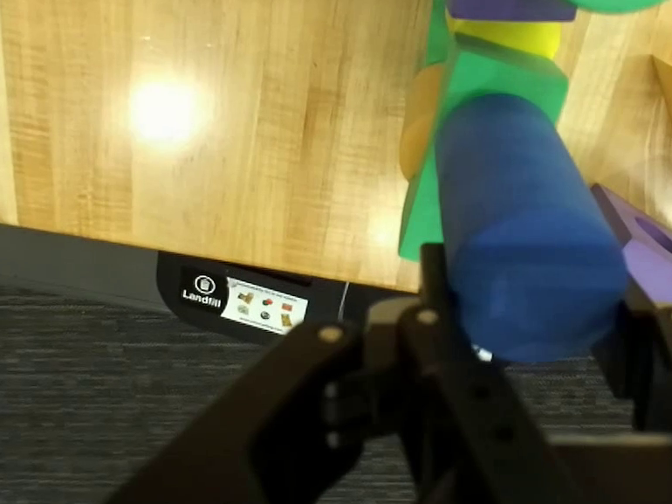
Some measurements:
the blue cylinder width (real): 0.037 meters.
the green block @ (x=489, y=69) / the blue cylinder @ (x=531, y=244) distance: 0.079 meters.
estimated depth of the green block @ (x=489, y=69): 0.198 meters.
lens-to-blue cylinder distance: 0.137 meters.
